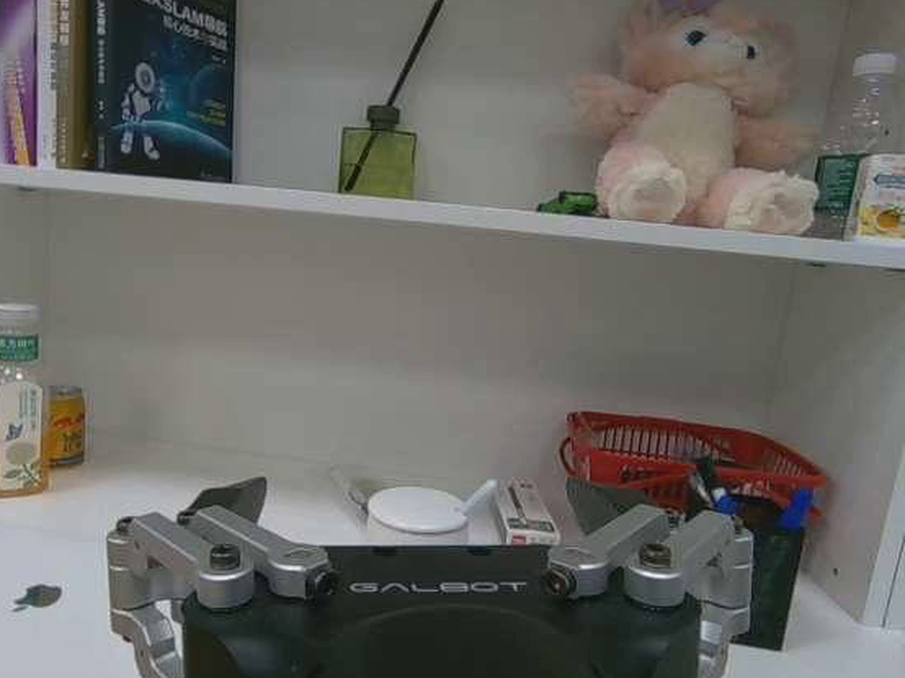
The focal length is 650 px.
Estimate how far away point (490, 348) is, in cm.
79.9
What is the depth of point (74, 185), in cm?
59.4
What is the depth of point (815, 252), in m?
0.53
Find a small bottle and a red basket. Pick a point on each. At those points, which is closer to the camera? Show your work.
Small bottle: at (387, 173), depth ≈ 74.2 cm
Red basket: at (623, 459), depth ≈ 62.2 cm
Comparison: 62.2 < 74.2
Answer: red basket
